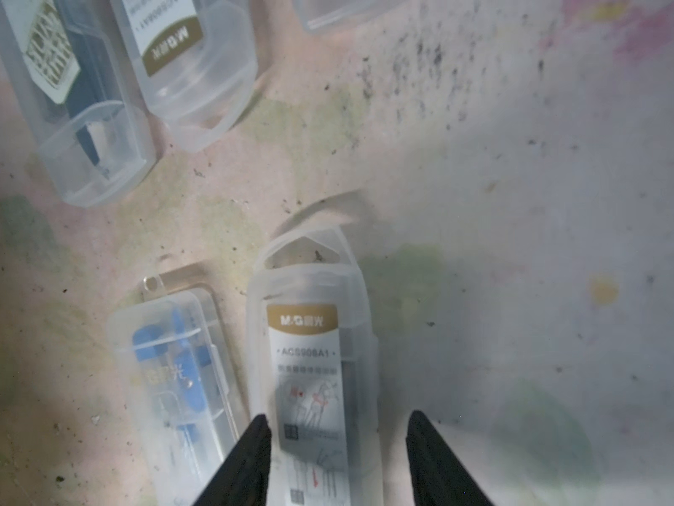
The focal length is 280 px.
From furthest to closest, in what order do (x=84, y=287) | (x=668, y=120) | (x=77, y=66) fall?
(x=84, y=287) → (x=77, y=66) → (x=668, y=120)

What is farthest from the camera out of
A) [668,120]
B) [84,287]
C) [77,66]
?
[84,287]

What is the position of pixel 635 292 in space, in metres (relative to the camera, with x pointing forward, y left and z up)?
(0.083, -0.086, -0.011)

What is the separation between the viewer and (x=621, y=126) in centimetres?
8.0

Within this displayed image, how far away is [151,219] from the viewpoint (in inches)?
4.75

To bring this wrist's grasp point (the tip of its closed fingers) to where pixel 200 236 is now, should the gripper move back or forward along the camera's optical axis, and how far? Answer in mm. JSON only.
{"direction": "forward", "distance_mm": 22}

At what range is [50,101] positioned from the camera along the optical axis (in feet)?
0.346

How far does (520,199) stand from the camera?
0.088m

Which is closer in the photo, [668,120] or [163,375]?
[668,120]

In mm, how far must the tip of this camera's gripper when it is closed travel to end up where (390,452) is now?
28

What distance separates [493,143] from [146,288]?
14.5 centimetres

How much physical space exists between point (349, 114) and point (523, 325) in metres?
0.085

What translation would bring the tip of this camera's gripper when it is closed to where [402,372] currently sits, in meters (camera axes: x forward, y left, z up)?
(0.007, -0.024, 0.014)

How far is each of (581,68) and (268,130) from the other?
96 millimetres

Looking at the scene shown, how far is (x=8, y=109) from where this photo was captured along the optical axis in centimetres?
13.5

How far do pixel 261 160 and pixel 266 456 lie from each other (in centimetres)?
9.3

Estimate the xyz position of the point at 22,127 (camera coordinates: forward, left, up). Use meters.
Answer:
(0.134, 0.150, 0.056)

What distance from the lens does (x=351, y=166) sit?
0.099 meters

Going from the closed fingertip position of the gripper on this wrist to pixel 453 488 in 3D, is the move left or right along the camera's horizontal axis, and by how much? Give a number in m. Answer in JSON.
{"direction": "right", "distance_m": 0.027}

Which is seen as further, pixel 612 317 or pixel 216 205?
pixel 216 205

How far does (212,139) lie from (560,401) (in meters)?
0.146

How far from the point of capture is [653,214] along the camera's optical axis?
8.0 cm

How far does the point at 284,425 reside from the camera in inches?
3.55

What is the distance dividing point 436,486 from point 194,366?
0.287 feet

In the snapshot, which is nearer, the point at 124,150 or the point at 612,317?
the point at 612,317

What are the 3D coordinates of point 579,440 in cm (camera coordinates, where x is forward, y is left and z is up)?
(8.9, -7.6, -5.5)

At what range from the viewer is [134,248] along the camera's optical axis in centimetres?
12.4
